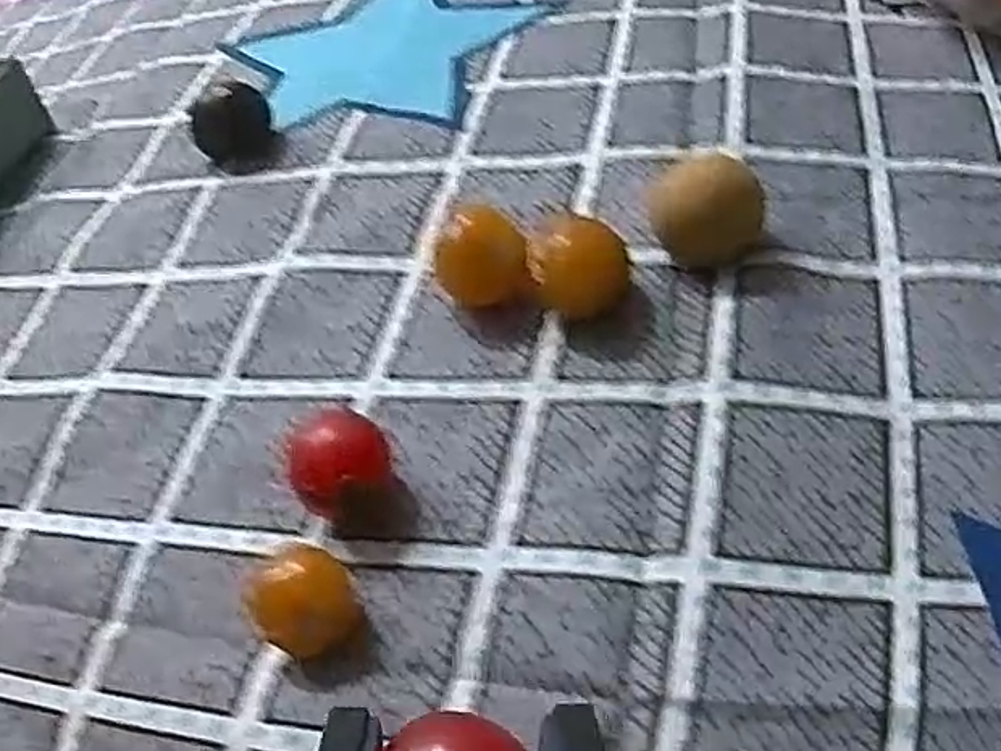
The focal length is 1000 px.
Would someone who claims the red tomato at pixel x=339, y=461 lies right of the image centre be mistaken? Yes.
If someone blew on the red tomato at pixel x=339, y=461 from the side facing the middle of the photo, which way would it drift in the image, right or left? Left.
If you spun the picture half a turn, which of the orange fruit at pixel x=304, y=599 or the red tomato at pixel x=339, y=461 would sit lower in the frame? The red tomato.
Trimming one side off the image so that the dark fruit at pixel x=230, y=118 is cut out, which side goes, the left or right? Left.
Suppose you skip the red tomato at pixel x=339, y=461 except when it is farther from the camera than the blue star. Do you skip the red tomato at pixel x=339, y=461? Yes.
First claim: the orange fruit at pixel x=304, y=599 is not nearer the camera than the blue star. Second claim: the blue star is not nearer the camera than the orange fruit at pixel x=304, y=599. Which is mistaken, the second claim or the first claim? The first claim.
